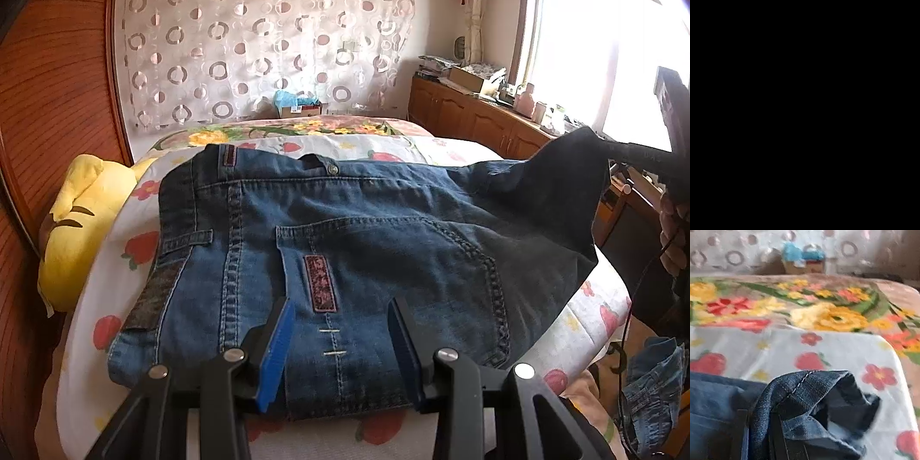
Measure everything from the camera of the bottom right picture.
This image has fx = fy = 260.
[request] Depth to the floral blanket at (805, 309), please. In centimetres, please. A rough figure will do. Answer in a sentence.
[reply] The range from the camera to the floral blanket at (805, 309) is 113 centimetres.
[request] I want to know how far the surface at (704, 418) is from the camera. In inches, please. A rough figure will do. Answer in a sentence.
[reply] The depth of the surface at (704, 418) is 10 inches.
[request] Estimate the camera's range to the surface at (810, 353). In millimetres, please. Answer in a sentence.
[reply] The surface at (810, 353) sits 409 millimetres from the camera.
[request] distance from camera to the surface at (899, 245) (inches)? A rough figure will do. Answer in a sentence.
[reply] Seen from the camera, the surface at (899, 245) lies at a depth of 74 inches.
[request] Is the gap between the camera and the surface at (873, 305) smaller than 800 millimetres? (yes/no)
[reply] no
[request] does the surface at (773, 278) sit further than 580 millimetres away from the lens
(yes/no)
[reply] yes
